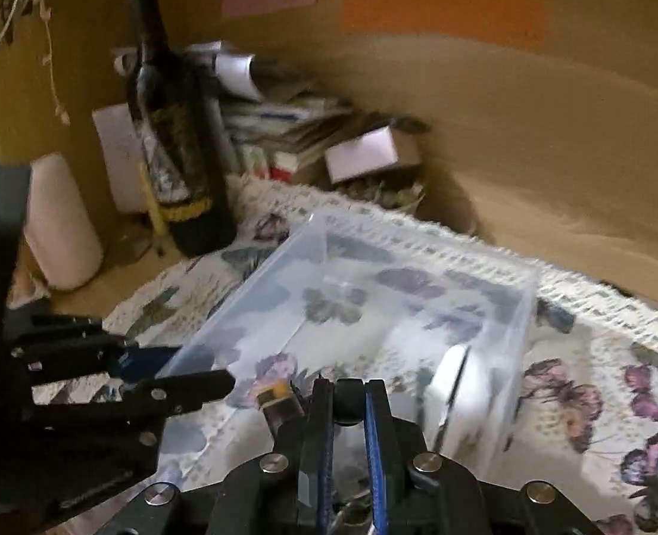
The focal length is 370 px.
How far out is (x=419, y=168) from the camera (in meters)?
0.38

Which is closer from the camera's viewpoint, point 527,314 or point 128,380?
point 128,380

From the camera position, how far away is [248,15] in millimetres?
378

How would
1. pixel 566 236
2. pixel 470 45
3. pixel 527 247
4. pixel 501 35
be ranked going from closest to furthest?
pixel 501 35
pixel 470 45
pixel 566 236
pixel 527 247

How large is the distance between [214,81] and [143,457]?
327 millimetres

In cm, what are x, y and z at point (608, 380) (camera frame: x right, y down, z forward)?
(21.1, 8.0, 20.8)

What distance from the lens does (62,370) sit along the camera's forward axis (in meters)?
0.14

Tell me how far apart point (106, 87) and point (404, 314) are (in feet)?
1.44

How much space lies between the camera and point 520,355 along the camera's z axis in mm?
159

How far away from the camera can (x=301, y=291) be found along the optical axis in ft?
1.01

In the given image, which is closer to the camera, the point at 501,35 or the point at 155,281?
the point at 501,35

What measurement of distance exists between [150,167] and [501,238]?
1.205 feet

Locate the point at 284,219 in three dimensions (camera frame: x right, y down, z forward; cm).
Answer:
(-4.5, -4.8, 36.7)

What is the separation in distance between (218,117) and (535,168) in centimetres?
30.8

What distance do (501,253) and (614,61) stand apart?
0.709 feet

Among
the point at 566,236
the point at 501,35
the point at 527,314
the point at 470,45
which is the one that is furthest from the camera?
the point at 566,236

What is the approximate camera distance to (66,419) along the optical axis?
101 millimetres

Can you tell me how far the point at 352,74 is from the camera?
14.35 inches

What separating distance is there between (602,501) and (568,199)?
27.2 cm

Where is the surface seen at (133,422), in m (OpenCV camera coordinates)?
(-0.079, 0.060, 0.122)

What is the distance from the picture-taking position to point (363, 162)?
0.34 m

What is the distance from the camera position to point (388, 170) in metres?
0.35

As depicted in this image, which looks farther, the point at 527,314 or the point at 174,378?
the point at 527,314
